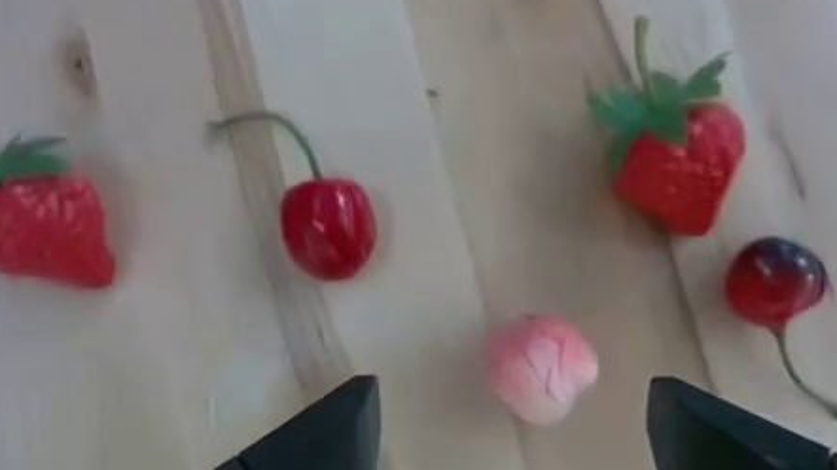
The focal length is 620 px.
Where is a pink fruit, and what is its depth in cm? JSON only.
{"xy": [540, 368], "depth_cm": 14.6}
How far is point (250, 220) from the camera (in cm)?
16.9
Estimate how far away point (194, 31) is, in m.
0.171
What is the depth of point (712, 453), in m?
0.086
